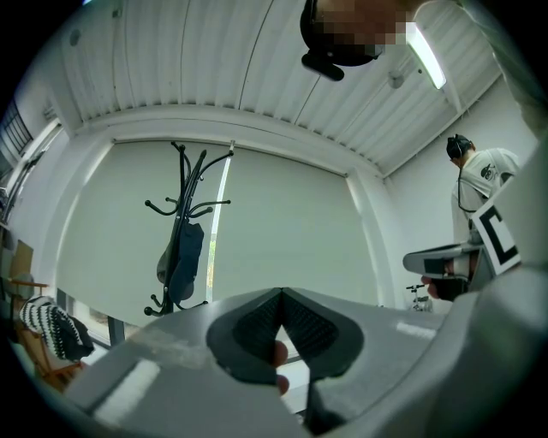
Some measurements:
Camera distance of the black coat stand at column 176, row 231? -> 37.7 centimetres
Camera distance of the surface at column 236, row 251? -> 91.0 centimetres
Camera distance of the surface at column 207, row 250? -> 84.6 centimetres
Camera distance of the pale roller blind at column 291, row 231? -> 113.1 centimetres
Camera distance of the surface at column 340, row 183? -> 173.8 centimetres
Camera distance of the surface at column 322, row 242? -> 119.6 centimetres
